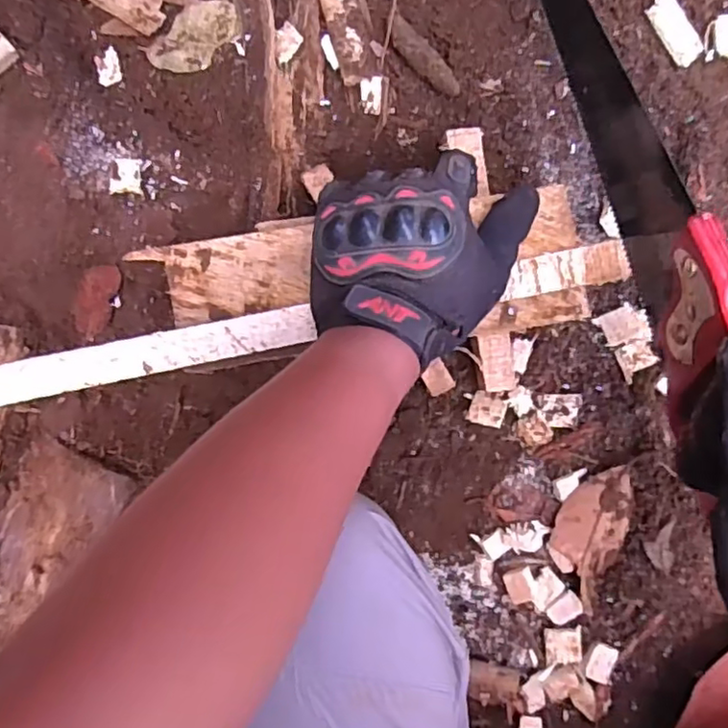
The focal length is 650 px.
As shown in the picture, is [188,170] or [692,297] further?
[188,170]

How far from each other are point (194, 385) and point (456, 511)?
8.86 inches

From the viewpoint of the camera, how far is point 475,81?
0.479 meters

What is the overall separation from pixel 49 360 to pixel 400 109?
30.2 centimetres

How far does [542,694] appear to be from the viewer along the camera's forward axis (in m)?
0.486

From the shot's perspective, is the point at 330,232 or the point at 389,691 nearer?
the point at 389,691

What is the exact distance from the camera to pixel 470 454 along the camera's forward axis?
0.502m

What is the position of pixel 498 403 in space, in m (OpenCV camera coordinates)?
(0.102, 0.029, 0.487)

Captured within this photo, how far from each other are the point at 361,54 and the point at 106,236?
244 millimetres

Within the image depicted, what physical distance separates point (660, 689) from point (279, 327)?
1.301 ft

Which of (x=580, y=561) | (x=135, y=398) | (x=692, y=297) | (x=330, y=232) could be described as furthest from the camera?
(x=135, y=398)

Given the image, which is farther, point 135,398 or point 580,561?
point 135,398

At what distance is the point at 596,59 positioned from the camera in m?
0.391

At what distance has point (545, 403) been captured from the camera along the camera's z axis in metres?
0.488

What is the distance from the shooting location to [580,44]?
0.400m

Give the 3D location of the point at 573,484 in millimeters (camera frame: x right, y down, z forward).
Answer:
(155, 88, 477)

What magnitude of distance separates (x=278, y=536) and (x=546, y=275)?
261 mm

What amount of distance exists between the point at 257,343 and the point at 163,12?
0.288 metres

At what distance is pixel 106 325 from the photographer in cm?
51.2

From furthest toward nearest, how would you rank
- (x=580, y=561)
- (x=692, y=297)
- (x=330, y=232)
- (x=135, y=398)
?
(x=135, y=398)
(x=580, y=561)
(x=330, y=232)
(x=692, y=297)

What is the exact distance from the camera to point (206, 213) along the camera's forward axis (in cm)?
50.7

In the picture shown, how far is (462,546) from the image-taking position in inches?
19.77

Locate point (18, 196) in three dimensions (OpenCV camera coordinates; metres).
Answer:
(-0.273, -0.134, 0.522)
